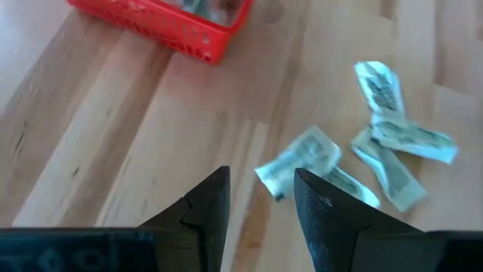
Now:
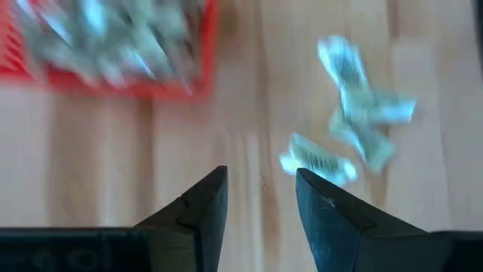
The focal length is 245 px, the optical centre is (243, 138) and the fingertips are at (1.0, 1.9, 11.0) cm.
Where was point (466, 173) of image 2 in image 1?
out of view
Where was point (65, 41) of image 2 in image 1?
out of view
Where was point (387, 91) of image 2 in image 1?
[425, 127]
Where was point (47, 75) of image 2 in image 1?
out of view
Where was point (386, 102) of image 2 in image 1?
[422, 139]
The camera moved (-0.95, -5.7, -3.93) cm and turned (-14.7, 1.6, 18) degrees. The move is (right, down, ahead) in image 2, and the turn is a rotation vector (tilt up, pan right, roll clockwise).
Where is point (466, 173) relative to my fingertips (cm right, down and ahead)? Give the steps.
Same point in image 1: out of view, so can't triangulate
Depth by eye ≈ 22.8 cm
Right of the camera ≈ 21.1 cm
Down from the camera ≈ 3.3 cm
Offset = (right, down, depth) - fingertips = (21.1, 3.3, 22.8) - (1.0, 1.9, 11.0) = (20.1, 1.4, 11.8) cm
Is that point where the fingertips would close? no
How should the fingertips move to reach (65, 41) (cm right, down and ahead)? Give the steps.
Same point in image 1: out of view, so can't triangulate
Depth by eye ≈ 16.7 cm
Right of the camera ≈ -12.3 cm
Down from the camera ≈ -6.7 cm
Offset = (right, down, depth) - fingertips = (-12.3, -6.7, 16.7) - (1.0, 1.9, 11.0) = (-13.3, -8.6, 5.7) cm
Is that point where the fingertips would close? no
